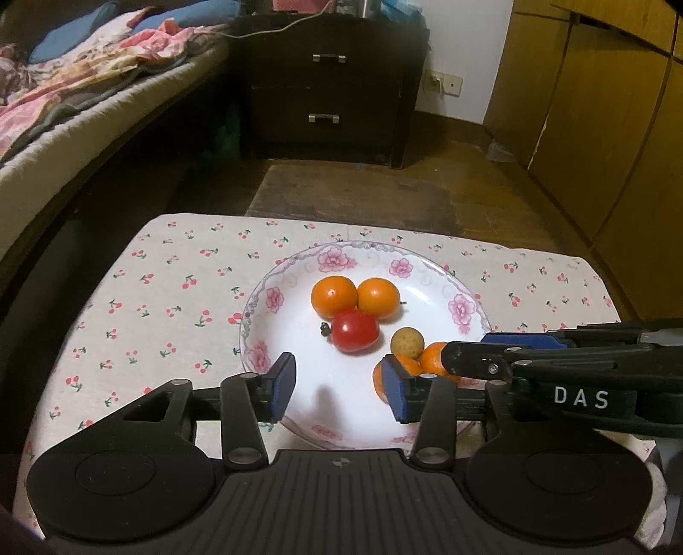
the spot at pixel (225, 139) depth estimate (inches): 32.1
estimated depth of the spot at pixel (283, 349) (inches): 8.9
sensor-to-spot at pixel (573, 179) distance (inches): 28.6
